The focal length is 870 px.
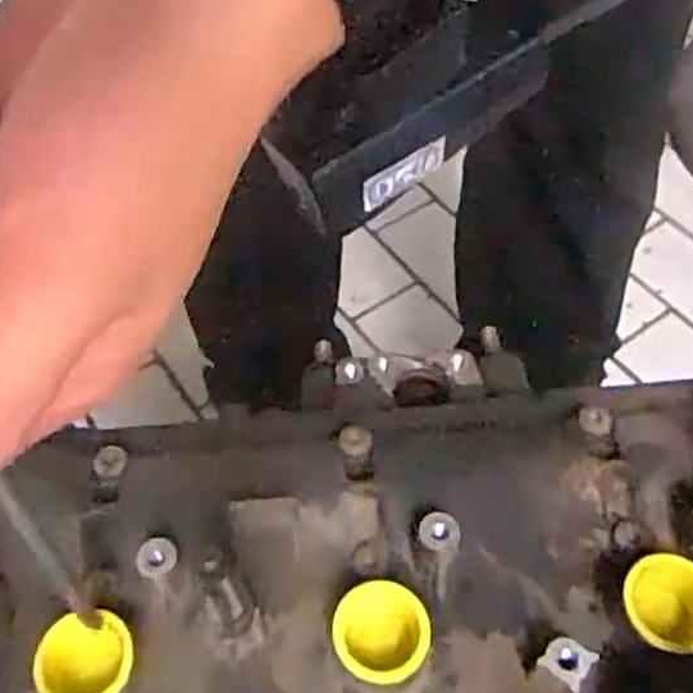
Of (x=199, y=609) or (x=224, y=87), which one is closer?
(x=224, y=87)

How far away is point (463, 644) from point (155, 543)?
0.101m

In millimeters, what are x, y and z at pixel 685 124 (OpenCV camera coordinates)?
(135, -89, 346)

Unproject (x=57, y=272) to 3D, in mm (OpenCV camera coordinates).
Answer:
(-54, -14, 160)

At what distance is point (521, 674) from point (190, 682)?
10.1cm

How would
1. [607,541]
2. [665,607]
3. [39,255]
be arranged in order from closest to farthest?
[39,255] → [665,607] → [607,541]

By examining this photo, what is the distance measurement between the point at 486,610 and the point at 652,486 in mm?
77

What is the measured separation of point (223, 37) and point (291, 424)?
190 mm

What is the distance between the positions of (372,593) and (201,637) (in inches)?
2.20

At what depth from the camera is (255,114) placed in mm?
183

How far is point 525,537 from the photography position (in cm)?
29.9

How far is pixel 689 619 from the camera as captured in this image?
270 millimetres

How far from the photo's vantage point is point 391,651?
0.926 ft

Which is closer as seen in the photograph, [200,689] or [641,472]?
[200,689]

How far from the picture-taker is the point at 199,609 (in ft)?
0.932

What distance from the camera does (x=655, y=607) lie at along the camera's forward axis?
0.890ft

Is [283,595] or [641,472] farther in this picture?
[641,472]

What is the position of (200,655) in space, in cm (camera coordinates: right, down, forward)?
(-4.5, 9.5, 27.7)

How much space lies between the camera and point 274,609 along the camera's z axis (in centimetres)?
28.1

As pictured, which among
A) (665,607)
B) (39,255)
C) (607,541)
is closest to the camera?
(39,255)

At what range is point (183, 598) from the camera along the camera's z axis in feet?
0.936

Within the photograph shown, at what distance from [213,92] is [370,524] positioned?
17.8 cm

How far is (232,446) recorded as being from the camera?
0.326 metres
